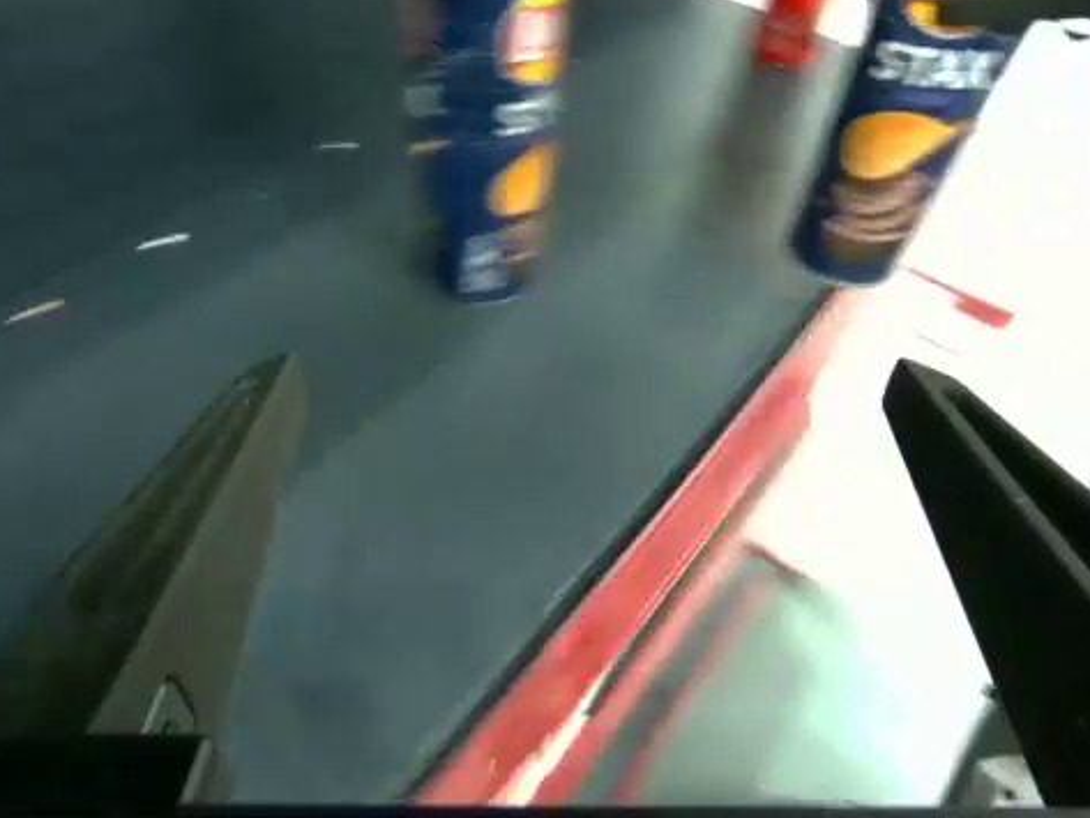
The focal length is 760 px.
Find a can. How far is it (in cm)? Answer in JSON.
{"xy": [929, 65], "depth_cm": 35.5}
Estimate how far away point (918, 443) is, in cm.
11.9
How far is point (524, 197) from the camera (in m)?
0.394
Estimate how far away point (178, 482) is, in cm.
9.6
